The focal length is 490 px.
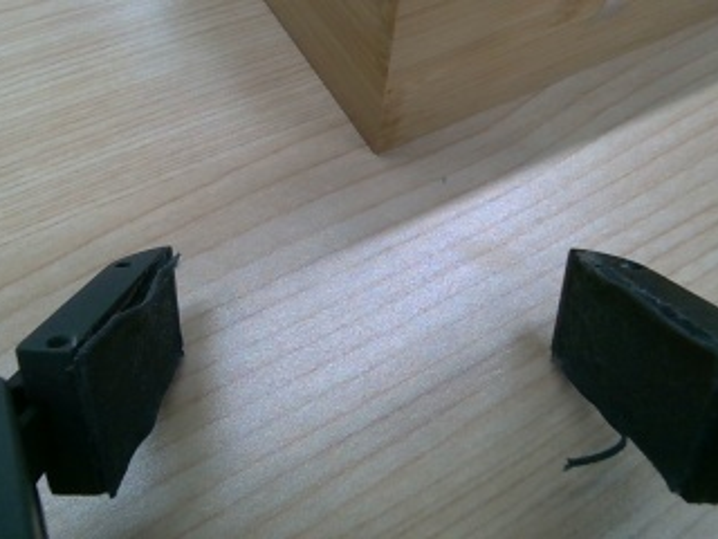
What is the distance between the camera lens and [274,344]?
0.102 meters

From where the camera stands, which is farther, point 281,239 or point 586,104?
point 586,104

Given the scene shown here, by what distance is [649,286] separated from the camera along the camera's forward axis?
7.7 cm

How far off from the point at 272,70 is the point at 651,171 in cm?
10.4

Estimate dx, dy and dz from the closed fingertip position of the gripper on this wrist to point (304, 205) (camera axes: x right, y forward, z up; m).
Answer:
(-0.014, 0.004, 0.023)

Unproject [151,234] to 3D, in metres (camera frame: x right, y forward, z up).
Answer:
(-0.049, 0.112, 0.008)

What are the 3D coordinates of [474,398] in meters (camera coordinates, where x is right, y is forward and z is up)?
(0.023, 0.100, -0.026)

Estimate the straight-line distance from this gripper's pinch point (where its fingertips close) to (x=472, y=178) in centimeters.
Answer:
4.3

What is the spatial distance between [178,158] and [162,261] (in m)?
0.049

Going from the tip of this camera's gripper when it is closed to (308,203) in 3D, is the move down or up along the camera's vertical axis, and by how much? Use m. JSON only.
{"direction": "up", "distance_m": 0.024}

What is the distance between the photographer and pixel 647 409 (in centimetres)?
7.4

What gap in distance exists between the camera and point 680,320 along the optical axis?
68 mm

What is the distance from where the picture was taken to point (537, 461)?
0.096 m

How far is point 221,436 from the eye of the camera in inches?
3.66

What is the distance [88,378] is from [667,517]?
10.1 cm

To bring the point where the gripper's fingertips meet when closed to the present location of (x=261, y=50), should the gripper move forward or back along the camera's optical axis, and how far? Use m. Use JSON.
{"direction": "forward", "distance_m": 0.027}

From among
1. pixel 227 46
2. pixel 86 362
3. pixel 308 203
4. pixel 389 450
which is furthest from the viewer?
pixel 227 46

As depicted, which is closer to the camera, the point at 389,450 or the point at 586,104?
the point at 389,450

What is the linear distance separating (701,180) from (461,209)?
0.062 meters

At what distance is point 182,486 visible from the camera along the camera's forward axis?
0.088 m

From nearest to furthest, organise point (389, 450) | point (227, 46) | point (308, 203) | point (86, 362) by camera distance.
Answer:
point (86, 362)
point (389, 450)
point (308, 203)
point (227, 46)

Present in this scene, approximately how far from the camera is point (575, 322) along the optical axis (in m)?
0.088

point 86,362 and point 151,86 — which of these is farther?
point 151,86

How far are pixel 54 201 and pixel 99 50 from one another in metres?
0.054

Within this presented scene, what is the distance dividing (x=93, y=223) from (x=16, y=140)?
0.121 ft

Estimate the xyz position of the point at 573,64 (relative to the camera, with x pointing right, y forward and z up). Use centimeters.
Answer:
(5.8, 13.7, 5.6)

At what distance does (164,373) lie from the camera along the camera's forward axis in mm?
82
